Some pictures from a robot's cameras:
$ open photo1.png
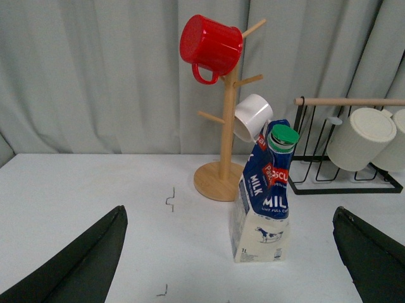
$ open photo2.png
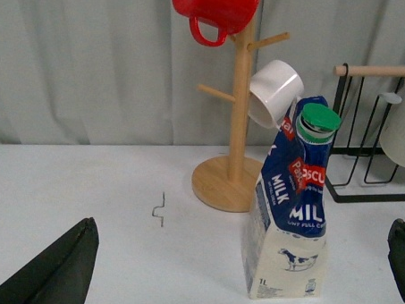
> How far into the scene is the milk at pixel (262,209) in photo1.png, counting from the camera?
approx. 0.296 meters
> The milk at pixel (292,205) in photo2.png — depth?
approx. 0.296 meters
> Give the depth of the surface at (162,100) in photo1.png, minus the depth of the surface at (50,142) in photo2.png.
-0.093 meters
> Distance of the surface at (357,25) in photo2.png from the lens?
approx. 0.500 meters
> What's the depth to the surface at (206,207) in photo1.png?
approx. 0.471 meters
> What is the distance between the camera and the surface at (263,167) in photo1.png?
approx. 0.319 meters
